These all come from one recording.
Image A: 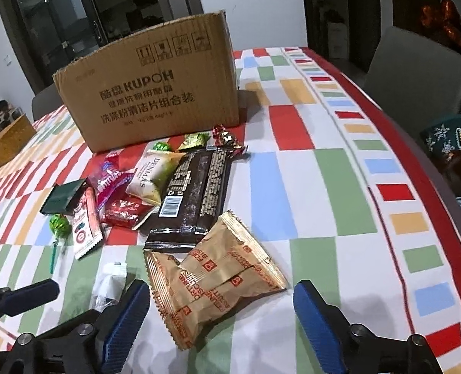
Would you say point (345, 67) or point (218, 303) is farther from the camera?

Point (345, 67)

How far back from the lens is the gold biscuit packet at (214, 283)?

12.0cm

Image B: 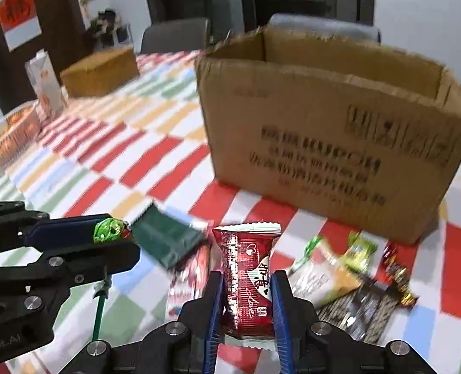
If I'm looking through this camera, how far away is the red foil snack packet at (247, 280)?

10.5cm

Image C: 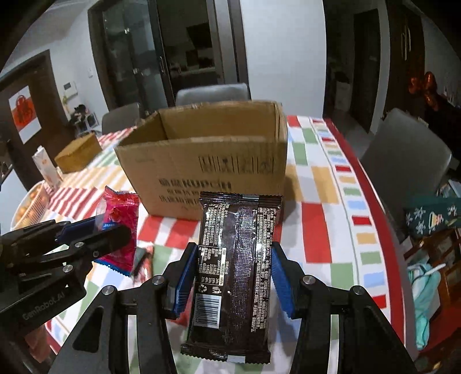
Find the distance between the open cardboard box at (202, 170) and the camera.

20.3cm

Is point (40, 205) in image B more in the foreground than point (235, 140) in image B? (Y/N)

N

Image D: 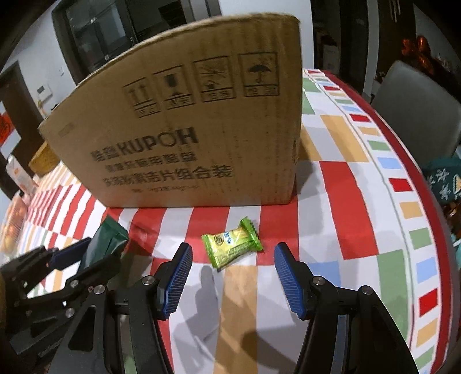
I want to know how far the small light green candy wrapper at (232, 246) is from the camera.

13.6cm

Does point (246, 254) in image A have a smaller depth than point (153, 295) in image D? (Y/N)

N

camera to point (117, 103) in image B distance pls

57.2cm

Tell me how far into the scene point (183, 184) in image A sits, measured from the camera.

21.3cm

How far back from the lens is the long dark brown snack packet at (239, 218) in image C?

11.7cm

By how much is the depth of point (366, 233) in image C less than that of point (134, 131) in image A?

6.2cm

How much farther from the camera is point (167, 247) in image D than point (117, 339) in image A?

9.4cm

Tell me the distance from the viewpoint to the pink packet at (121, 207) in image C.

11.8cm

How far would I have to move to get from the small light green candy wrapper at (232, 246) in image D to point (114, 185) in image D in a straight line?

13.1cm

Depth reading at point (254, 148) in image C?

16.9cm

